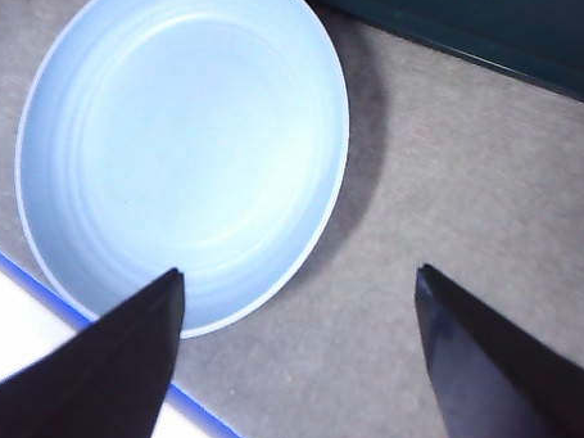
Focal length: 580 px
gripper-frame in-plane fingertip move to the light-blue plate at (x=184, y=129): Left by 65 mm, down by 37 mm.
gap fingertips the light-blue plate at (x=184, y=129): 217 mm.
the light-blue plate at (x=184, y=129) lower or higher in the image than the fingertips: Higher.
